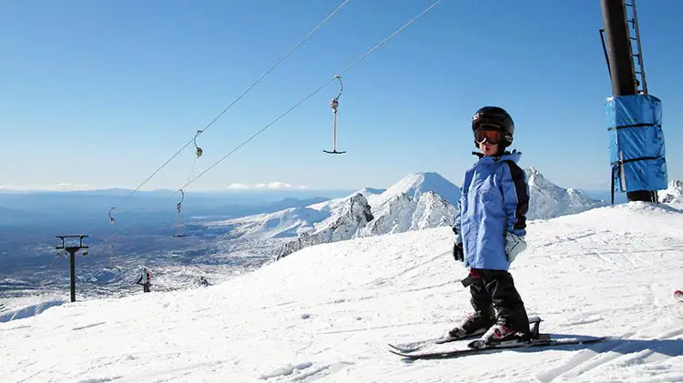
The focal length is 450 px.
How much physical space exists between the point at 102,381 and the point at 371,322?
3171 mm

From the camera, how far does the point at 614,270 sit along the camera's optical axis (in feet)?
24.5

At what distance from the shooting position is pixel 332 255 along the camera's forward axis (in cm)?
1305

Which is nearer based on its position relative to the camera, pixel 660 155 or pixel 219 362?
pixel 219 362

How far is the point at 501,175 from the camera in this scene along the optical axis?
13.2 feet

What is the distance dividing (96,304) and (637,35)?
16.4 meters

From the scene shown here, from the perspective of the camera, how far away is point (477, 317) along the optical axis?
4.40 meters

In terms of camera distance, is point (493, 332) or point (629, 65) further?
point (629, 65)

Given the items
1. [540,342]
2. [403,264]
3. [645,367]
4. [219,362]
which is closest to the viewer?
[645,367]

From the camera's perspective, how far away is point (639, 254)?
26.9 feet

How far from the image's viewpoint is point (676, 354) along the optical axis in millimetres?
3492

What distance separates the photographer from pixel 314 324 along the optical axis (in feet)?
20.3

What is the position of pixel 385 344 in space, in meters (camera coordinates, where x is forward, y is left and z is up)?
(4.71, -0.47, -1.62)

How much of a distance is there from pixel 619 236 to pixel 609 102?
388 centimetres

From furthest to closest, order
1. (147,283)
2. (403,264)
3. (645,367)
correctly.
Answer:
(147,283) > (403,264) > (645,367)

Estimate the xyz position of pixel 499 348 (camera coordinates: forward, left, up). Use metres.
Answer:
(3.92, -1.39, -1.39)

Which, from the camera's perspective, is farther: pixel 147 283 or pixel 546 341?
pixel 147 283

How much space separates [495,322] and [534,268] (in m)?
4.59

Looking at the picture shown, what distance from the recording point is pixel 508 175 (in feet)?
13.0

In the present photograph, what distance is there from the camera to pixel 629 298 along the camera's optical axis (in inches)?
218

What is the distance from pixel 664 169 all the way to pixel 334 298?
9.12 m

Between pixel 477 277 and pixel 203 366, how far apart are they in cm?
299

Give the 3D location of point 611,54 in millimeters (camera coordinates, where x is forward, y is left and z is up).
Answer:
(11539, -6996, 3563)
